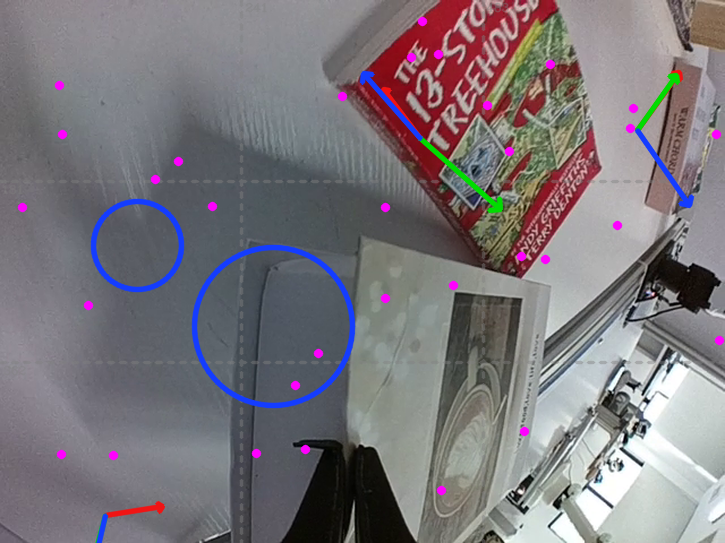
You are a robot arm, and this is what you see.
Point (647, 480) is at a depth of 333.3 cm.
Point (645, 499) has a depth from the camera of 323.3 cm.
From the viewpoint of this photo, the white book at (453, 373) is 13.1 cm away.
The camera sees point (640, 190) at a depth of 41.1 cm.
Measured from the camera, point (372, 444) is 9.6 cm away.
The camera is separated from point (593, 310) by 46.7 cm.
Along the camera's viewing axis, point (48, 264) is 11.1 cm out.
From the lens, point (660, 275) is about 60.9 cm away.
